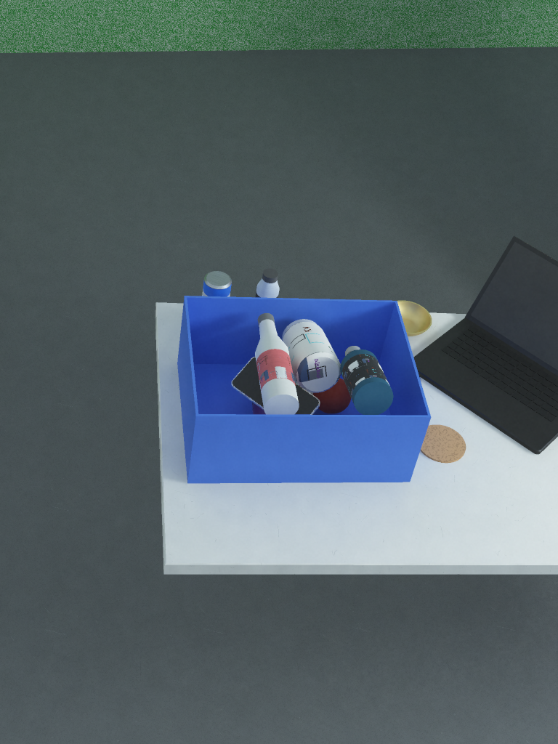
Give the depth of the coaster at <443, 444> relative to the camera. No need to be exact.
About 216 centimetres
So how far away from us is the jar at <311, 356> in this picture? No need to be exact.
About 204 centimetres
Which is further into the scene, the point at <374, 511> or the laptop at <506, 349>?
The laptop at <506, 349>
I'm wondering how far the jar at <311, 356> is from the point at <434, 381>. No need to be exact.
About 34 centimetres
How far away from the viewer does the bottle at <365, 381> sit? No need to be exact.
About 196 centimetres
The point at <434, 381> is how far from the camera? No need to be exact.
About 227 centimetres
